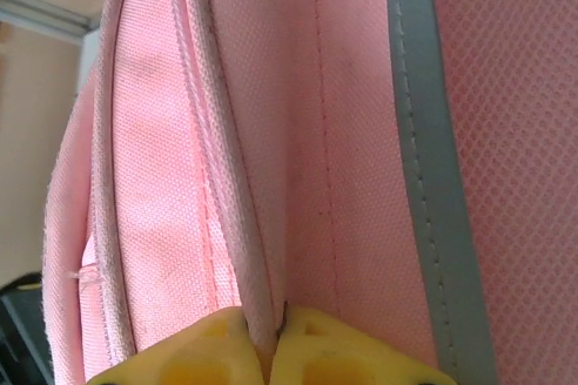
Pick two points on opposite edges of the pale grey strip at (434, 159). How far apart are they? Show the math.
Physical size ≈ 1.0 cm
Edges: (403, 164), (457, 157)
Size in pixels = sqrt((457 - 403)^2 + (164 - 157)^2) = 54 px
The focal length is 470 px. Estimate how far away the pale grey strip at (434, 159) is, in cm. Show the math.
Depth = focal length * physical size / size in pixels = 470 * 1.0 / 54 = 8.7 cm
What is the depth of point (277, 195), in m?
0.10
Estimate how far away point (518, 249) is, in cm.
9.1
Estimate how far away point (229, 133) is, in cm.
9.0
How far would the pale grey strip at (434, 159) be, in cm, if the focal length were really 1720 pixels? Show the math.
Depth = focal length * physical size / size in pixels = 1720 * 1.0 / 54 = 31.9 cm
